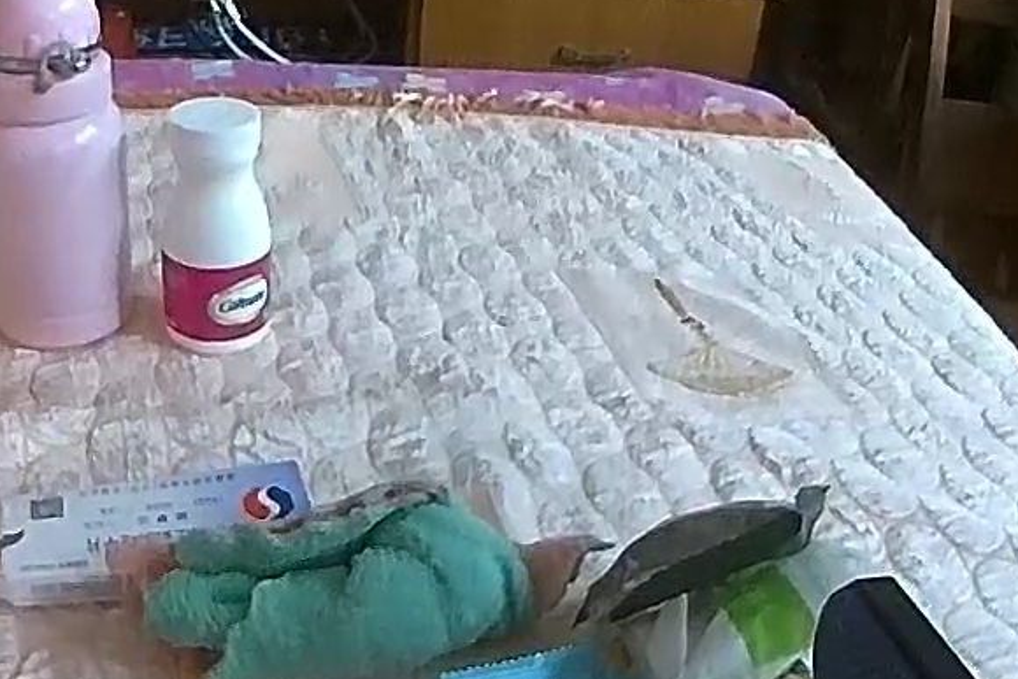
Tracing a straight line with your finger from the small white bottle at (207, 220) toward the pink bottle at (51, 141), do you move left or right? Return JSON.
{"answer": "left"}
Which way would a fan aimed from the pink bottle at (51, 141) at the small white bottle at (207, 220) push the air, right or left as seen by the camera? Return JSON.
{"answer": "right"}
